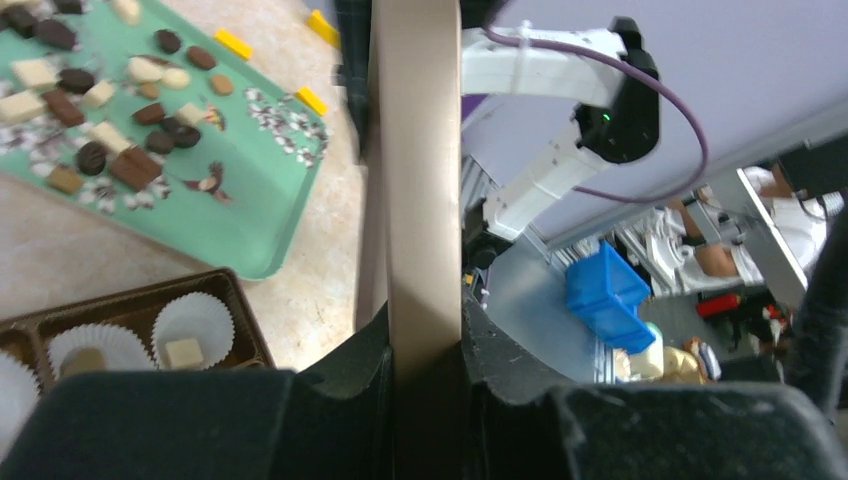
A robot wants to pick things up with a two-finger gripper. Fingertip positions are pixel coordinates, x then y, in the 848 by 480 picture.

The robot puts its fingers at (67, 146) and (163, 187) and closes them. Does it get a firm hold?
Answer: Yes

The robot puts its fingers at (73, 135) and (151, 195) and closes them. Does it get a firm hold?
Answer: Yes

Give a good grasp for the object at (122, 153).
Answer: [[77, 140], [156, 190]]

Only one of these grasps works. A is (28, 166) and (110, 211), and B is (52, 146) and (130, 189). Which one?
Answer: A

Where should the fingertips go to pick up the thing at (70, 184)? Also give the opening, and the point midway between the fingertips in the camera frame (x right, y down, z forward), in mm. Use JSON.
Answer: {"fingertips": [[30, 173], [104, 206]], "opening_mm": 62, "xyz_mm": [-350, -48, 413]}

